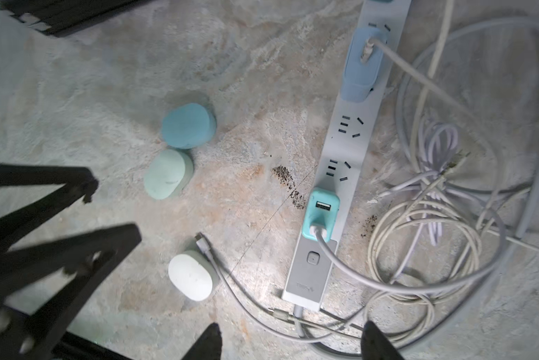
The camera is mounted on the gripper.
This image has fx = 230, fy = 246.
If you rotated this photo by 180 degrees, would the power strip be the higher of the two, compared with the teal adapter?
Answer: no
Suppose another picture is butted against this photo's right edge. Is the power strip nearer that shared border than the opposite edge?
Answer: yes
